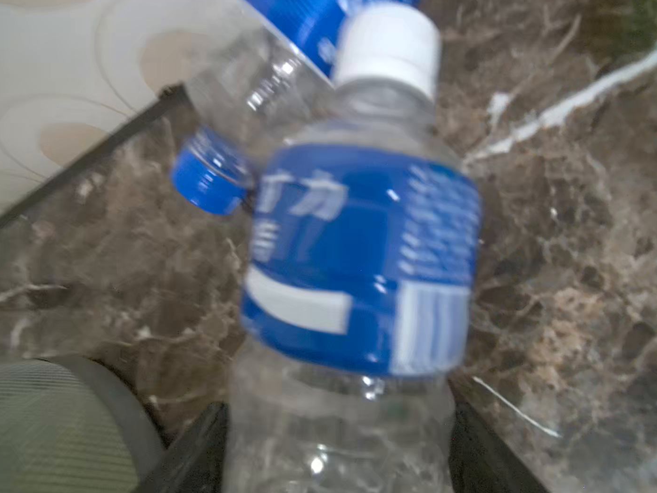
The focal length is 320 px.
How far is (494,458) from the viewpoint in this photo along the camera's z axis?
7.1 cm

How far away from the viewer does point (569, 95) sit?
10.7 centimetres

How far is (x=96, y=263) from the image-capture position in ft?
0.668

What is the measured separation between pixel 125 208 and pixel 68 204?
0.202ft

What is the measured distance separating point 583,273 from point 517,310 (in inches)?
0.89

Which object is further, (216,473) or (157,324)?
(157,324)

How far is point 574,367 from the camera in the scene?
9.8cm

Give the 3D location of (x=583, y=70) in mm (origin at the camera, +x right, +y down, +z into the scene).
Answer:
(89, -57, 106)

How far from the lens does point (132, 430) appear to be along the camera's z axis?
15.9 cm

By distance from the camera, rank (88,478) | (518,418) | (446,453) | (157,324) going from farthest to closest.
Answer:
(157,324), (88,478), (518,418), (446,453)

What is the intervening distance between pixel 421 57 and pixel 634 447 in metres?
0.121

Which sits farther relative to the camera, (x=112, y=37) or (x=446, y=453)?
(x=112, y=37)

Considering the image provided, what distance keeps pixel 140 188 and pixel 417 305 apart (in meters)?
0.191

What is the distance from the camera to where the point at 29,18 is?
0.563 feet

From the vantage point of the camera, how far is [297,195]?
70 mm

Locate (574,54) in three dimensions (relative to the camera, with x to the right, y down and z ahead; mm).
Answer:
(87, -63, 107)

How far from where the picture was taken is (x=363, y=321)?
0.064m
